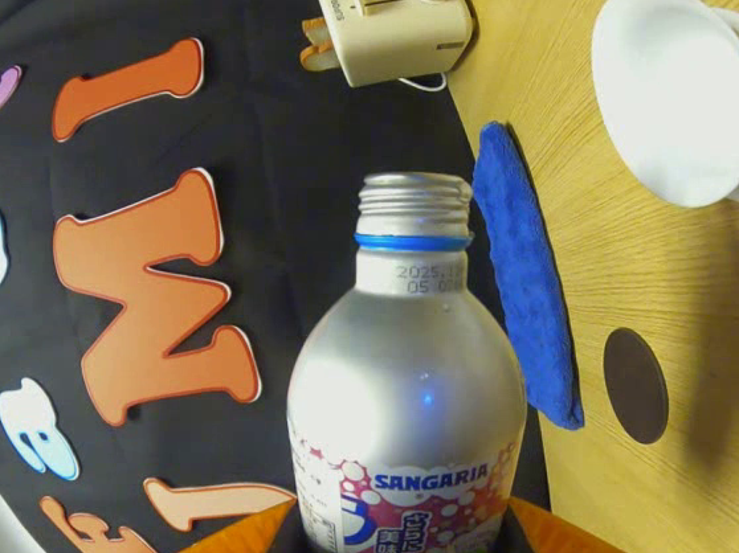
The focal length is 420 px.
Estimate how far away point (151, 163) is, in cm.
50.4
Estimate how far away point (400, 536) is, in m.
0.093
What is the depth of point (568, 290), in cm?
36.4
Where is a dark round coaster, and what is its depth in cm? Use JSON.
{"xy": [636, 386], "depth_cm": 27.3}
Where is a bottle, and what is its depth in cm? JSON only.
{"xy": [407, 396], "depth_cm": 8.7}
